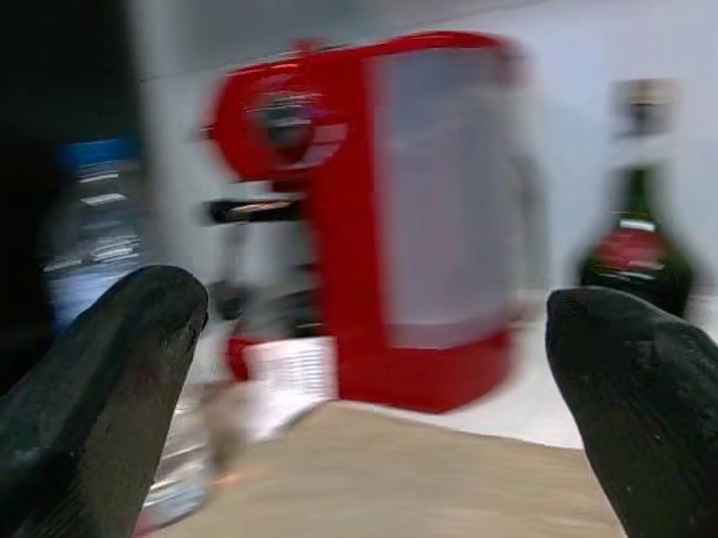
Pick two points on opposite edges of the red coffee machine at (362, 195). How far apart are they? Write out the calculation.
Physical span ≈ 27.1 cm
Edge pixels: (362, 47), (362, 400)
Span in pixels = 400 - 47 = 353 px
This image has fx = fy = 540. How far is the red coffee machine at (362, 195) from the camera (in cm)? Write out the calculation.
Depth = focal length * physical span / span in pixels = 540 * 27.1 / 353 = 41.5 cm
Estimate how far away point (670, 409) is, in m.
0.07
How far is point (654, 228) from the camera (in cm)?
43.4
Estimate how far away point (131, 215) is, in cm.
28.2
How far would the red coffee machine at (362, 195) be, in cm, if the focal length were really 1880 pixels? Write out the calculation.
Depth = focal length * physical span / span in pixels = 1880 * 27.1 / 353 = 144.3 cm
